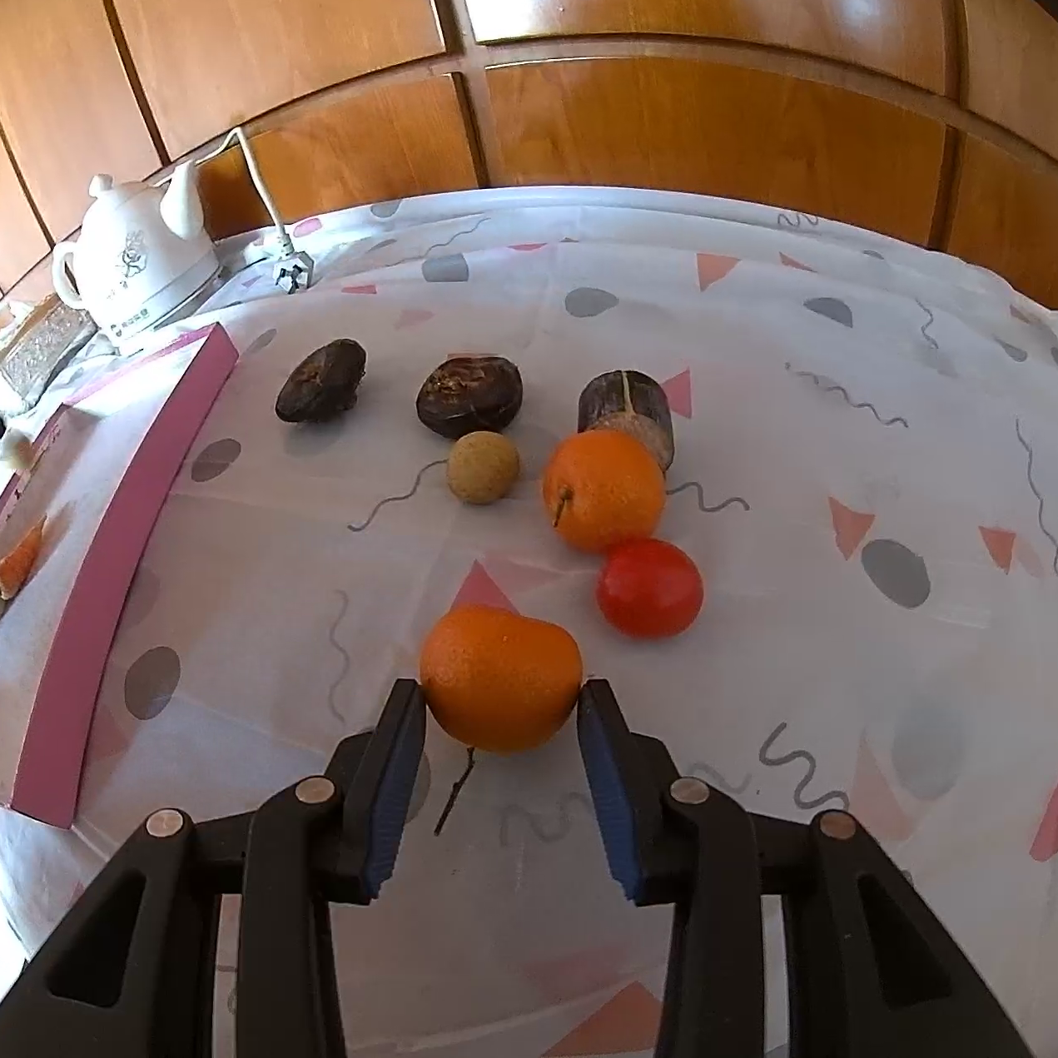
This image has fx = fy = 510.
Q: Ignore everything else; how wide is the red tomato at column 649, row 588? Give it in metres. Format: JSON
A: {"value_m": 0.031}
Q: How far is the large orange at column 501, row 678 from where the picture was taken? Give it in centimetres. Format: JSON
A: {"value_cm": 11.0}
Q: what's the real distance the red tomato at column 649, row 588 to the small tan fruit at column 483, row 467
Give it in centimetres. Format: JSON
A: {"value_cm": 7.4}
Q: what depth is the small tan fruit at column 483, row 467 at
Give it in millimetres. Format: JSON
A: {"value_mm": 177}
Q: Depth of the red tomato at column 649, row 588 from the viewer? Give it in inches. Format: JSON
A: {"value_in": 5.4}
